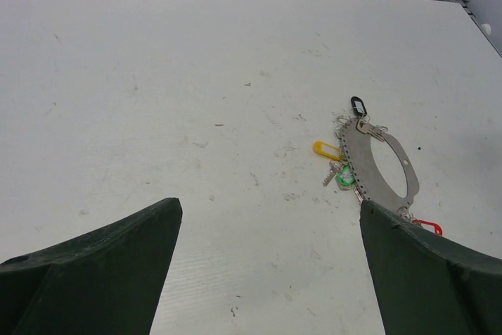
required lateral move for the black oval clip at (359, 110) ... right
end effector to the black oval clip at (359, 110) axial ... 31.8 cm
